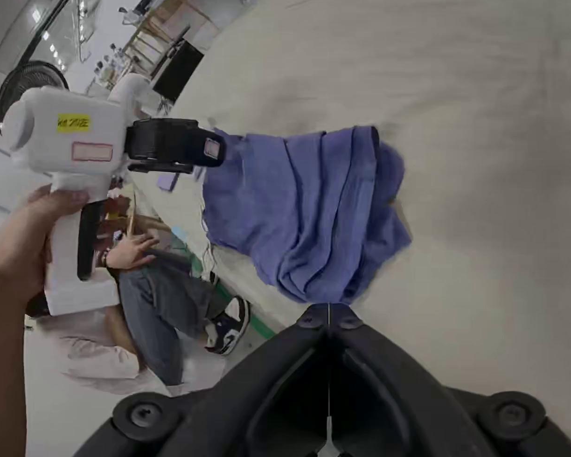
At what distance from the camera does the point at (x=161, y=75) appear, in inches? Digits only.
53.2
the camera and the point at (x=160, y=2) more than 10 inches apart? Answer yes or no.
Yes.
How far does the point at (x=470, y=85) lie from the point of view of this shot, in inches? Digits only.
7.7
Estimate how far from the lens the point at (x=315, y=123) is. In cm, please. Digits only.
31.9
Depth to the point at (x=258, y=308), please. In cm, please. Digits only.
30.7
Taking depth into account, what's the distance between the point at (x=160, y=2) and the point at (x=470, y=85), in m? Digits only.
1.155
